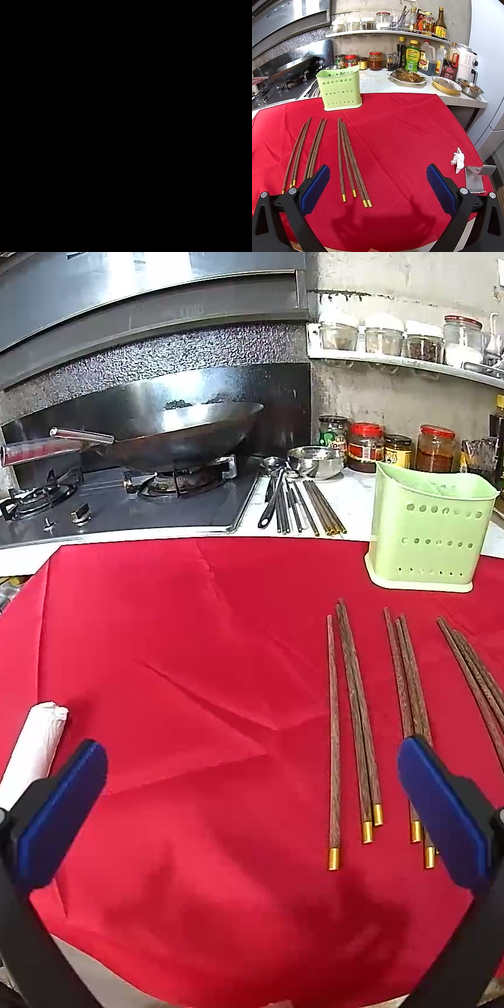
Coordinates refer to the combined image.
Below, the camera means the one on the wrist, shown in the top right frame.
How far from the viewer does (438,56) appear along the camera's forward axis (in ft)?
2.192

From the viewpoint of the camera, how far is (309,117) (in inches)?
14.97

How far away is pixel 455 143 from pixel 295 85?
870mm

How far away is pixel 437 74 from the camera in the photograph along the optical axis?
750 millimetres

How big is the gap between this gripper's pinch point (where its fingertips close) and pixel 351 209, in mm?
138

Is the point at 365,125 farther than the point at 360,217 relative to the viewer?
Yes

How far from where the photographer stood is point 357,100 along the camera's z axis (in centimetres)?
40.5

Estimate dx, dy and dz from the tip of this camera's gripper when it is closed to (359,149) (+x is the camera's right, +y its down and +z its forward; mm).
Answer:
(-49, 15, 162)

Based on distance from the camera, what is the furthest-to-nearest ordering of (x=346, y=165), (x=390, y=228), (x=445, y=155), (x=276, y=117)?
(x=276, y=117) → (x=445, y=155) → (x=346, y=165) → (x=390, y=228)

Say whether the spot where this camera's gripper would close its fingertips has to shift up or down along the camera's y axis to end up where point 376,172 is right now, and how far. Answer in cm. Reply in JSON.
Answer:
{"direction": "down", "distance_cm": 5.7}

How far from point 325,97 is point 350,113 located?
0.105 metres

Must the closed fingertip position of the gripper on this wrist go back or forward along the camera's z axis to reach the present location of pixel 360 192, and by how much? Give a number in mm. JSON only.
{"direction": "forward", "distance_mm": 81}

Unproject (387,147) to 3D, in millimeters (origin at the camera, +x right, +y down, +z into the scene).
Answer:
(24, 54, 295)

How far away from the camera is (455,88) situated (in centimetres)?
53.5

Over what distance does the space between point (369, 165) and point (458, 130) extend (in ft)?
1.026

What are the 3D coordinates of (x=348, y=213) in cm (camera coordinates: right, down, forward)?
(-5.7, 16.4, 17.7)

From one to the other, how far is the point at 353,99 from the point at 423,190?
1.122ft

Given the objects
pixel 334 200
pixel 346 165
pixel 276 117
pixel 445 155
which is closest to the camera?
pixel 334 200

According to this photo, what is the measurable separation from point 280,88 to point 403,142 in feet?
2.772

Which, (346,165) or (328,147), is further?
(328,147)

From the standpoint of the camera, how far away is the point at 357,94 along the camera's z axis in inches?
15.36

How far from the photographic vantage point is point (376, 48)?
0.721 m

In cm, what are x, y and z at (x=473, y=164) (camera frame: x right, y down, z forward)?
(26.9, 10.5, 24.3)

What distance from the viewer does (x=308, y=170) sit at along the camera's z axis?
0.767 ft

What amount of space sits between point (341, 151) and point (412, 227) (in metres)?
0.235

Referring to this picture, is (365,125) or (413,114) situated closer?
(365,125)

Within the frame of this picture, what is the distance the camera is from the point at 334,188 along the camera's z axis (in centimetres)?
21.3
